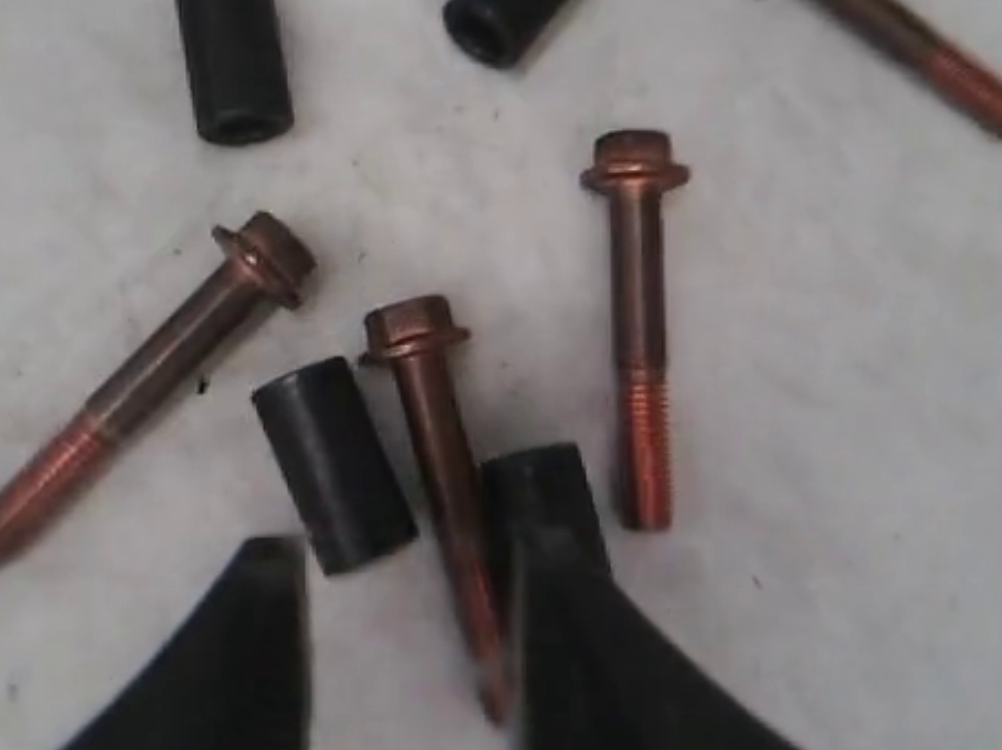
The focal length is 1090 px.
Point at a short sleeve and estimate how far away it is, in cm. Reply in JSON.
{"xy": [335, 467], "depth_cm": 18.4}
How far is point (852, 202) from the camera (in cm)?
23.7
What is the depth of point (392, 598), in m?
0.20
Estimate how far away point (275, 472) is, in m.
0.20
